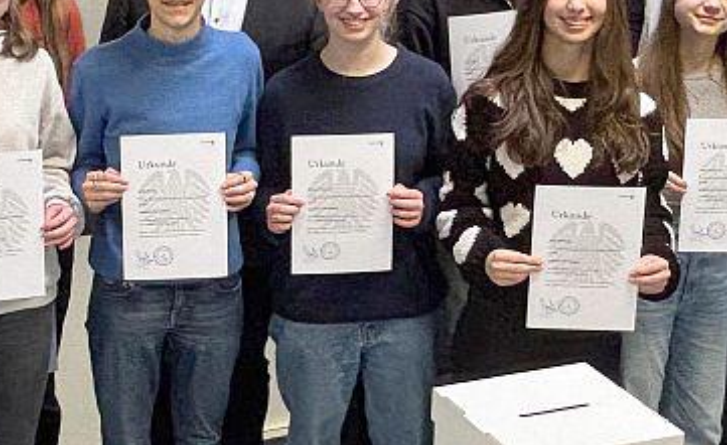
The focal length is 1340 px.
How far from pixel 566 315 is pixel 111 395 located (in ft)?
3.24

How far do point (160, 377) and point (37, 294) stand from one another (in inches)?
16.8

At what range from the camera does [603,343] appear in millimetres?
2996

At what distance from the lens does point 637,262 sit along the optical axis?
279 centimetres

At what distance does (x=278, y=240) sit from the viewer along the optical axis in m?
2.95

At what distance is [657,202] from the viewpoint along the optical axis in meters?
2.88

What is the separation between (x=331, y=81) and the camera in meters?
2.82

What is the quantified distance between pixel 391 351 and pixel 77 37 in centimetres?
104

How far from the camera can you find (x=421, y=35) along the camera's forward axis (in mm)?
3101

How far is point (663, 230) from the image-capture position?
114 inches

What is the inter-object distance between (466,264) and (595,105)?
1.40 feet

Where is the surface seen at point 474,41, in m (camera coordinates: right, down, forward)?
(0.25, -0.42, 3.06)

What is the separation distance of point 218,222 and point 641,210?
0.87m

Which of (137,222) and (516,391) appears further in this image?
(137,222)

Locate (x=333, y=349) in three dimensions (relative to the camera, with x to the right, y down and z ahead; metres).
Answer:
(-0.07, 0.28, 2.91)

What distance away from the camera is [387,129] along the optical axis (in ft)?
9.26

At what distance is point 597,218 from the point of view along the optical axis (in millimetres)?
2735

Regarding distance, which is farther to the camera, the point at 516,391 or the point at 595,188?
the point at 595,188

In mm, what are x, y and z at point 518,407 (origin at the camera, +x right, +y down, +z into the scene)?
(201, 240, 1740)

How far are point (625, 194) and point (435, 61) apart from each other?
627mm
